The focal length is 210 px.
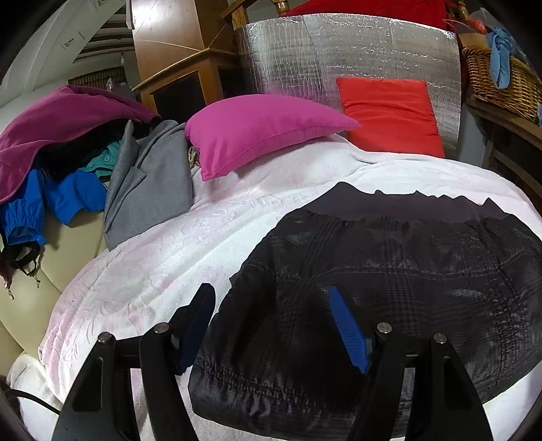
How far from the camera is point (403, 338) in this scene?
0.206 feet

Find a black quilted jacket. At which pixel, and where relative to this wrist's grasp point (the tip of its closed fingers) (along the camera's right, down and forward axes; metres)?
(389,281), offset (0.101, 0.006, 0.022)

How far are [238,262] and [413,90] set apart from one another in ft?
3.010

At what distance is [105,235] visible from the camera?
1.386 ft

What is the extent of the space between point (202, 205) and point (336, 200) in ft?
1.136

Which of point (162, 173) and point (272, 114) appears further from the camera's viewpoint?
point (162, 173)

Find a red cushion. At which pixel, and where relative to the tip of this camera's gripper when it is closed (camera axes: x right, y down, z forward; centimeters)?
(389, 115), offset (43.8, -47.0, 45.6)

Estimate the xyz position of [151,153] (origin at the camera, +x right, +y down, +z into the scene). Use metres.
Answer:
(-0.359, -0.239, 0.518)

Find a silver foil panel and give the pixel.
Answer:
[338,57]

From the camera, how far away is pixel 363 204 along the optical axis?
26.8cm

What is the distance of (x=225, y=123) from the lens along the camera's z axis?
1.301 ft

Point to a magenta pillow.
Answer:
(261,129)

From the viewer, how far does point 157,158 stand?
50.8 centimetres

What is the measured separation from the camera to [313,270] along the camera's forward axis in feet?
0.643

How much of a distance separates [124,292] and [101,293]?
0.251 feet

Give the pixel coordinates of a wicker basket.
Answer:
(518, 86)

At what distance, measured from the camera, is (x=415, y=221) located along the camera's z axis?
0.207 m

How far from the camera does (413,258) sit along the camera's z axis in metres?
0.162

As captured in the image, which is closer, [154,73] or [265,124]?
[265,124]

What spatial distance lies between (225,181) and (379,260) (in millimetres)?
443

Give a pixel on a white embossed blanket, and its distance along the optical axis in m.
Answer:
(162, 271), 0.312 m

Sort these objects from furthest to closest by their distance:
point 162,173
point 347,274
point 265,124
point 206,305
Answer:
point 162,173
point 265,124
point 347,274
point 206,305

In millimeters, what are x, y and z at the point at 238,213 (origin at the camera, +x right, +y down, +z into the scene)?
(-63, -38, 404)
